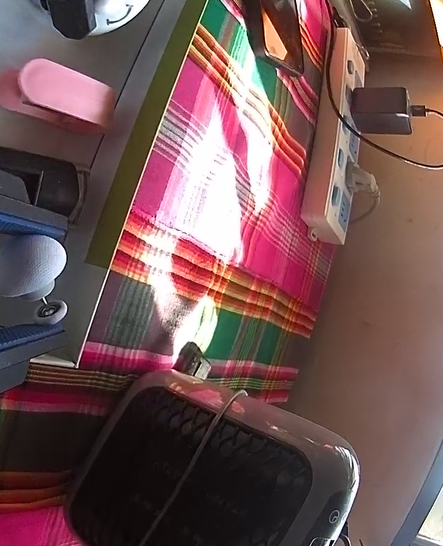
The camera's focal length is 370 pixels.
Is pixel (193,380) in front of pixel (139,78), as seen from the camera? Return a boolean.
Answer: false
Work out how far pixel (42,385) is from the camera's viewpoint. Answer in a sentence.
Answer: It's roughly 0.148 m from the lens.
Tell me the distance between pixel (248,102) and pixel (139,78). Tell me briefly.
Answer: Looks like 0.110 m.
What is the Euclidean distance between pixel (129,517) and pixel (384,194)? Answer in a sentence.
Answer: It comes to 0.468 m.
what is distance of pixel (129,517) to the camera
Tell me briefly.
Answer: Somewhere near 0.138 m.
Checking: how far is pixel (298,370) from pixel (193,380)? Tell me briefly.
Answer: About 0.254 m apart.
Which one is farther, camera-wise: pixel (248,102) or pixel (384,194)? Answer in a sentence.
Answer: Pixel (384,194) is more distant.
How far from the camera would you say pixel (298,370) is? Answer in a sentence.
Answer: I'd say 0.410 m.
